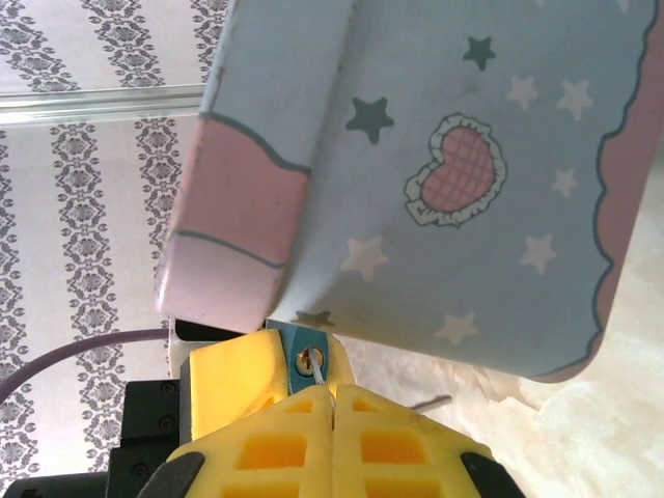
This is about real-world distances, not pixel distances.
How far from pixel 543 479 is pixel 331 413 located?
136 millimetres

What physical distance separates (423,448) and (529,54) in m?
0.069

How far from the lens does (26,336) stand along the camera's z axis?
2.096 feet

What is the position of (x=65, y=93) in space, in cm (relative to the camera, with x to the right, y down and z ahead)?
(-44.8, -26.8, 67.9)

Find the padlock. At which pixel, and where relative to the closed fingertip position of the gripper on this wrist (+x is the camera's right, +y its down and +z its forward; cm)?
(291, 348), offset (-1.2, -0.9, 2.1)

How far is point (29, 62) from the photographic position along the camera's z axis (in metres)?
0.597

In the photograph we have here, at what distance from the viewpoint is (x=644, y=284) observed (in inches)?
4.35

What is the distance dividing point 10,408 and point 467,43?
0.804 m

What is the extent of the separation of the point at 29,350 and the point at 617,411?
0.771 meters

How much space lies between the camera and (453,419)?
22.9 cm

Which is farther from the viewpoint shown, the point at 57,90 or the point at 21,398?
the point at 57,90

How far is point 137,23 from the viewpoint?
0.560 m

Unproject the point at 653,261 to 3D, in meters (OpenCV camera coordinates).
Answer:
(0.085, 0.002, 0.107)

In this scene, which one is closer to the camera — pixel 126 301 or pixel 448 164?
pixel 448 164

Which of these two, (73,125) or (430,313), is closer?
(430,313)

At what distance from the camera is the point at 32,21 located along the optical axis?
0.525 m

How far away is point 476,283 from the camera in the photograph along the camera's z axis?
7.6 cm

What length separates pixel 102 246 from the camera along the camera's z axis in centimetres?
68.5

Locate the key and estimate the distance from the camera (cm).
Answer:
[315,366], 11.4 cm
